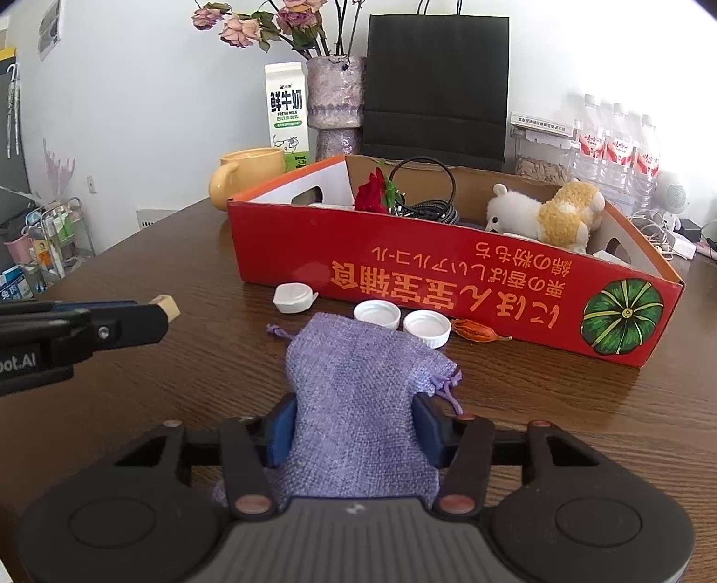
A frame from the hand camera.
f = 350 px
- I need to know which of the plush toy at column 549, row 213 and the dried orange pod at column 476, row 332 is farther from the camera.
- The plush toy.
- Hey, which is nearer the camera, the spot at column 253, row 302 or the purple woven pouch at column 360, row 380?
- The purple woven pouch at column 360, row 380.
- If I'm looking through this camera, how far away is the spot at column 161, row 73, in cm? Roughly is fine. Spell it out.
- Seventy-nine centimetres.
- Do you think the spot at column 468, row 293 or the spot at column 106, row 246 is closer to the camera?
- The spot at column 468, row 293.
